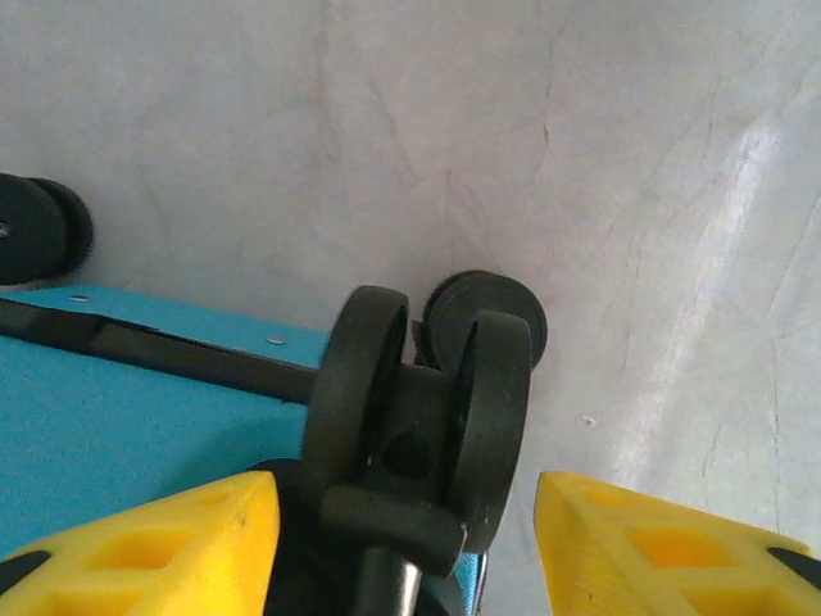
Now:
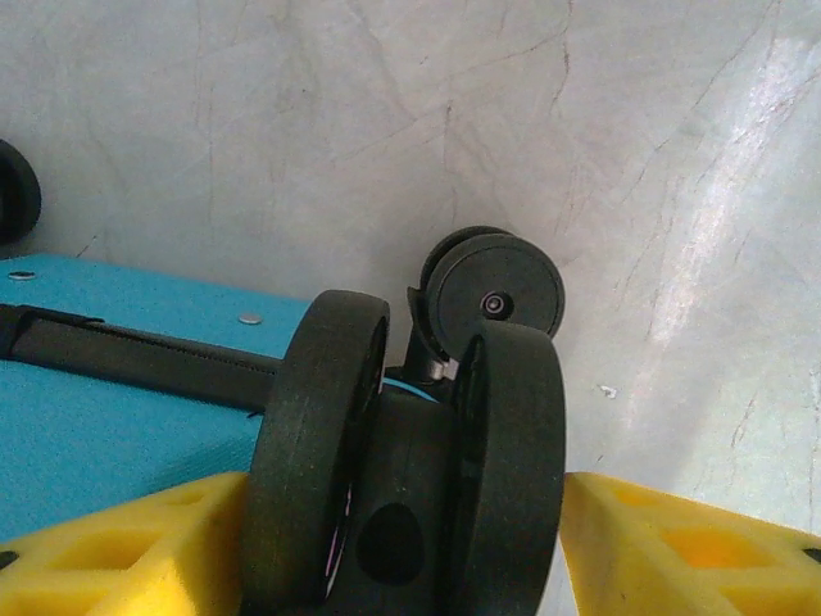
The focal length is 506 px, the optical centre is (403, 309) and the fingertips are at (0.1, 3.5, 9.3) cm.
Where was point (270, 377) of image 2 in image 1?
[298, 373]
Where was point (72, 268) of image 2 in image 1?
[120, 295]
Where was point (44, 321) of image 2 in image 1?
[114, 326]
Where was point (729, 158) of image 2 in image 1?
[682, 218]
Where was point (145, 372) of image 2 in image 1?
[194, 367]
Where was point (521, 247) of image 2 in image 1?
[510, 284]
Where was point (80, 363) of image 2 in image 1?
[143, 359]
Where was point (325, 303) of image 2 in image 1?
[359, 294]
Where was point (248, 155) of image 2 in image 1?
[277, 207]
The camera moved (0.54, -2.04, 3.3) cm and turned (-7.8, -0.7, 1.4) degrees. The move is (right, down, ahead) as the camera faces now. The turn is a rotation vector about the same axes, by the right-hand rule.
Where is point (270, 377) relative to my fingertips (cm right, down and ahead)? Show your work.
Same point in image 1: (298, 373)
Lens distortion: small
Corrected for the turn = (298, 373) rotated by (7.8, 0.7, -1.4) degrees = (306, 306)
Disparity in y = 306 - 377 = -71 px
Pixels from centre = 306 - 309 = -3 px
Depth = (focal length · move down - pixels from centre · move ahead) / disparity = (506 · (-2.04) - (-3) · 3.3) / (-71) = (-1032.24 - (-9.9)) / (-71) = -1022.34 / (-71) = 14.4 cm
Right of the camera = (x - centre x) · depth / focal length = (270 - 403) · 14.4 / 506 = -3.8 cm
Down from the camera = (y - centre y) · depth / focal length = (377 - 309) · 14.4 / 506 = 1.9 cm
Offset = (right, down, depth) - fingertips = (-3.8, 1.9, 14.4) - (0.1, 3.5, 9.3) = (-3.9, -1.6, 5.1) cm
Between the fingers? no
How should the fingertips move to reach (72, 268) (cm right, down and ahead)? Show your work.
Same point in image 1: (120, 295)
Lens distortion: small
Corrected for the turn = (120, 295) rotated by (7.8, 0.7, -1.4) degrees = (124, 233)
Disparity in x = 124 - 72 = 52 px
Pixels from centre = 124 - 403 = -279 px
Depth = (focal length · move right - pixels from centre · move ahead) / disparity = (506 · 0.54 - (-279) · 3.3) / 52 = (273.24 - (-920.7)) / 52 = 1193.94 / 52 = 23.0 cm
Right of the camera ≈ -15.3 cm
Down from the camera ≈ -1.9 cm
Offset = (right, down, depth) - fingertips = (-15.3, -1.9, 23.0) - (0.1, 3.5, 9.3) = (-15.4, -5.4, 13.7) cm
Between the fingers? no
